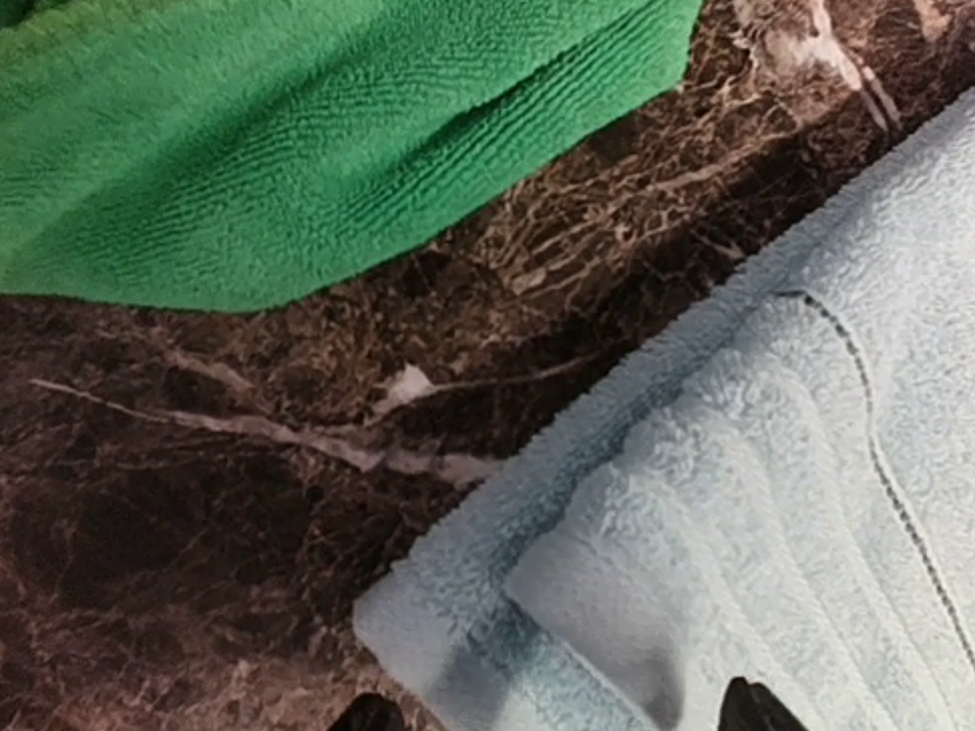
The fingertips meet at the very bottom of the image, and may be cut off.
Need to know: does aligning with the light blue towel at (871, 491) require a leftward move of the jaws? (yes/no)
no

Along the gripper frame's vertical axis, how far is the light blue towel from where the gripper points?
1.1 centimeters up

